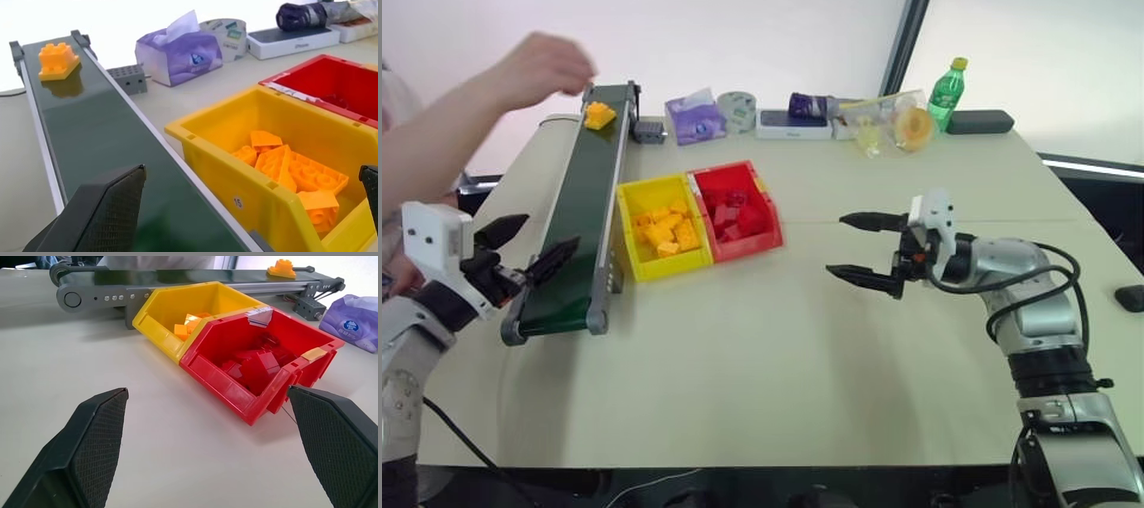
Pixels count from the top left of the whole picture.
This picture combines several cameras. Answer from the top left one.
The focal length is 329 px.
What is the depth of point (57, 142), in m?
0.285
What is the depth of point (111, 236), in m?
0.074
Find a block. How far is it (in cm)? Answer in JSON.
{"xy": [58, 60], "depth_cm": 42.6}
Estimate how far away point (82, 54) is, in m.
0.504
